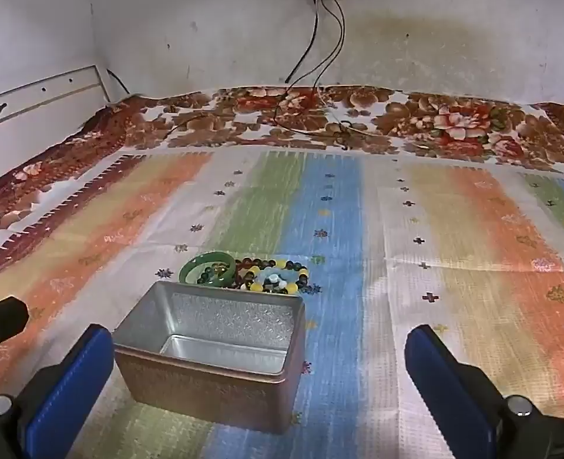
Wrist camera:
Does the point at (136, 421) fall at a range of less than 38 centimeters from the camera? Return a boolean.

True

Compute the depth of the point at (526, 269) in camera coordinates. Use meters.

Around 0.420 meters.

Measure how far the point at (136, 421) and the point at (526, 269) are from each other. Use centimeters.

~50.3 centimeters

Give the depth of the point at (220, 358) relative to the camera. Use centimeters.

Depth: 32.5 centimeters.

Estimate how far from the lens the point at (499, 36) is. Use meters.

Maybe 0.933 meters.

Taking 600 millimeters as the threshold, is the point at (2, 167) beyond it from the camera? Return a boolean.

True

